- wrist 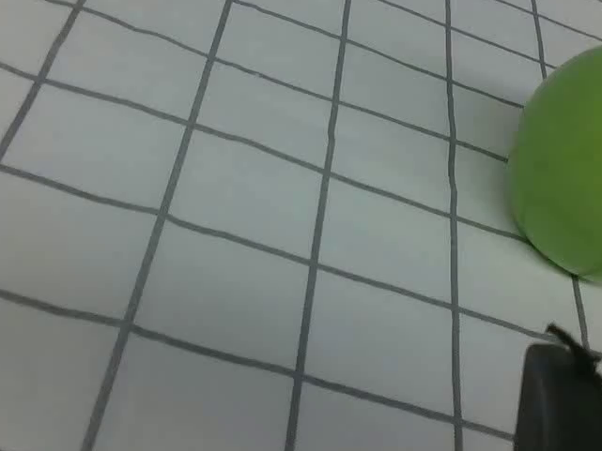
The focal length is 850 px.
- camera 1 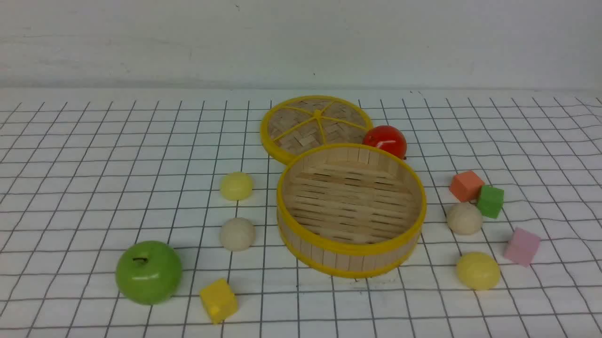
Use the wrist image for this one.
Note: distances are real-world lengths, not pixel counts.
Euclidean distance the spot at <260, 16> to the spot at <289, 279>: 0.122 meters
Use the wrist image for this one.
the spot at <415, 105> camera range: 0.320 meters
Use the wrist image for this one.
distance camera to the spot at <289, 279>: 0.244 meters
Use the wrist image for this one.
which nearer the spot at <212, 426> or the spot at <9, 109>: the spot at <212, 426>
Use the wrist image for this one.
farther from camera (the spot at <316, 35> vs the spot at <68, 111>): the spot at <316, 35>
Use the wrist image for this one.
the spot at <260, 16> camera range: 0.319 meters
